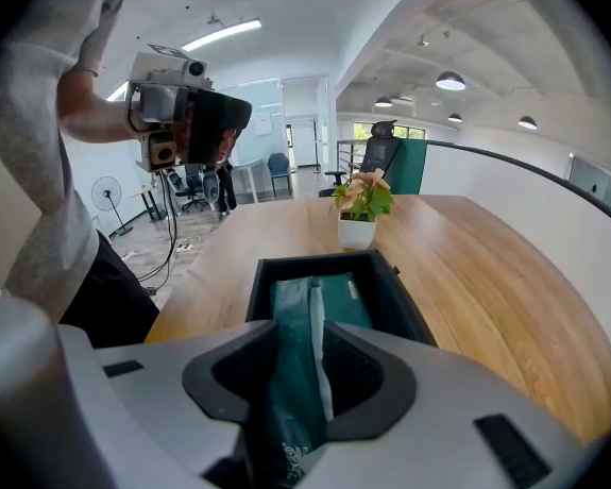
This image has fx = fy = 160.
### At what distance from the camera does pixel (232, 342) appear, in m?
Around 0.071 m

### Please compare pixel (408, 169) and pixel (233, 302) and say which is nearer to the camera.
Pixel (233, 302)

### What depth does the camera see pixel (333, 99) at, in m?
Around 2.534 m

### Can you tell how far pixel (431, 282) is from the camera, in m?
Around 0.227 m

